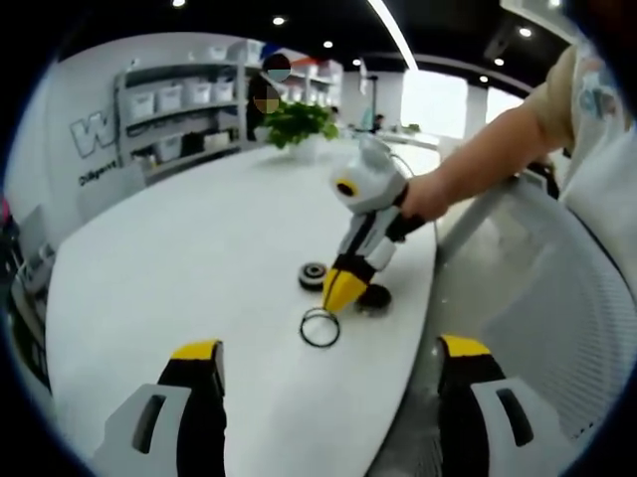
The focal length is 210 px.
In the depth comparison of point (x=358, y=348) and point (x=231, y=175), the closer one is point (x=358, y=348).
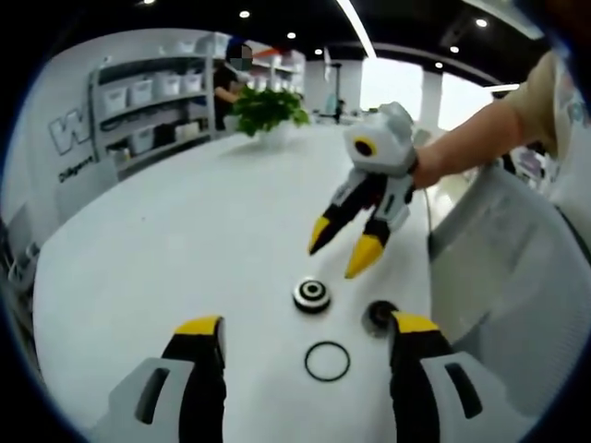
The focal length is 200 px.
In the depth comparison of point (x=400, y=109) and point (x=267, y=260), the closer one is point (x=400, y=109).
